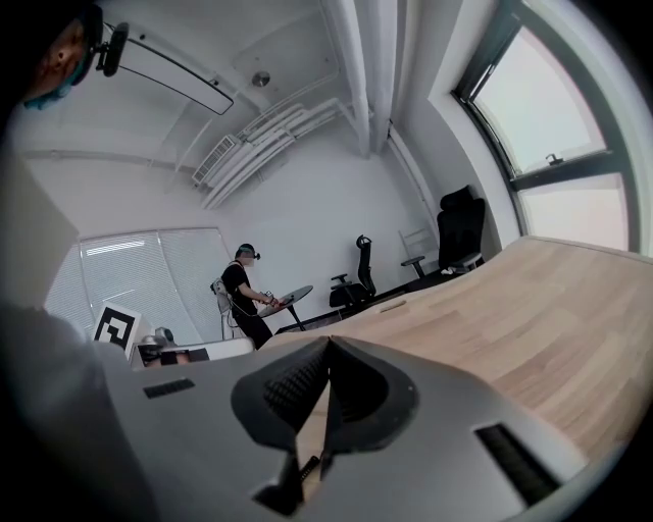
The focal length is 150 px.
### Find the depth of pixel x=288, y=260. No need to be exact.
about 242 cm

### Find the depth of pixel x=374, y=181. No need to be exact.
about 199 cm

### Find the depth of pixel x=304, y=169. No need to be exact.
about 219 cm

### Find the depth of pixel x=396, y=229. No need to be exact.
about 202 cm

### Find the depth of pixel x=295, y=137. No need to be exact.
about 185 cm

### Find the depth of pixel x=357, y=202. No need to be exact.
about 210 cm

